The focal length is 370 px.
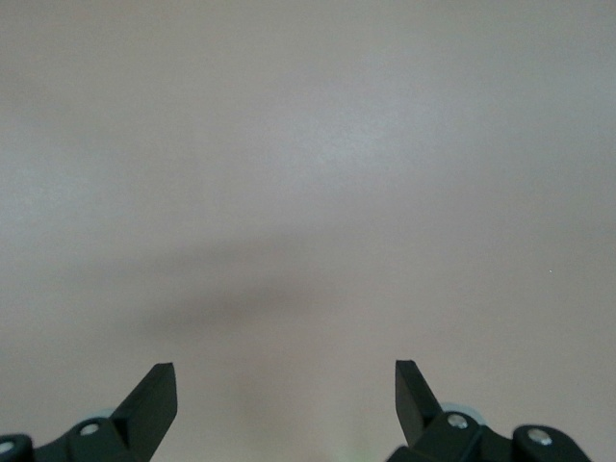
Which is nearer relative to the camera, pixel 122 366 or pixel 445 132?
pixel 445 132

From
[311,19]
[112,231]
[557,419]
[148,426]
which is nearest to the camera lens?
[148,426]

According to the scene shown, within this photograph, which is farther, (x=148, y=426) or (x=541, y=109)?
(x=541, y=109)

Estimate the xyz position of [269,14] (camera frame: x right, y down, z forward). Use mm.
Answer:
(-65, -344, 585)

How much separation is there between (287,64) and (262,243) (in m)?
0.295

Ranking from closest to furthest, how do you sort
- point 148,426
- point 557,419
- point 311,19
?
1. point 148,426
2. point 311,19
3. point 557,419

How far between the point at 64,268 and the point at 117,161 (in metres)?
0.207

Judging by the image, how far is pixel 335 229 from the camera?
2.061ft

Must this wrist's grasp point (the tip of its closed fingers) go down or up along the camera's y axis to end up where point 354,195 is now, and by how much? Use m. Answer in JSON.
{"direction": "up", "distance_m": 0.121}

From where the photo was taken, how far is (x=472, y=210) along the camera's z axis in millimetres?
627

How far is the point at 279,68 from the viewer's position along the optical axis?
0.595m

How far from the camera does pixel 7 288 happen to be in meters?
0.633

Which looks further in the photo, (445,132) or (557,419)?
(557,419)

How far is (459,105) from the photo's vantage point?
0.605m

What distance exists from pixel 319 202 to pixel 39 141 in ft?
1.537

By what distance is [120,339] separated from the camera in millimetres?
648

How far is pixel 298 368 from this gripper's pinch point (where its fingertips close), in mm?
527

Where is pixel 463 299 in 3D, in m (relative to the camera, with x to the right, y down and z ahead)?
(0.267, 0.117, 0.647)

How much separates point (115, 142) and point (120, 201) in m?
0.096

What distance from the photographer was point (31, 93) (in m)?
0.595

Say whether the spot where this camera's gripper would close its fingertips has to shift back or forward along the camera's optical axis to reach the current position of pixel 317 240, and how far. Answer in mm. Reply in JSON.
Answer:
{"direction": "forward", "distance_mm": 466}

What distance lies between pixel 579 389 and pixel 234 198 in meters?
0.707

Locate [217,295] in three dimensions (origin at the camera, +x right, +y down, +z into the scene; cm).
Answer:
(-16.0, 10.9, 64.1)

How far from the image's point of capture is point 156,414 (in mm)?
132

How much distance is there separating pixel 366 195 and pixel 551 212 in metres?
0.318

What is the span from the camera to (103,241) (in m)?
0.626

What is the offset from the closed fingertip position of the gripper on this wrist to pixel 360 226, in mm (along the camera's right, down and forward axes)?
(95, -70, 464)
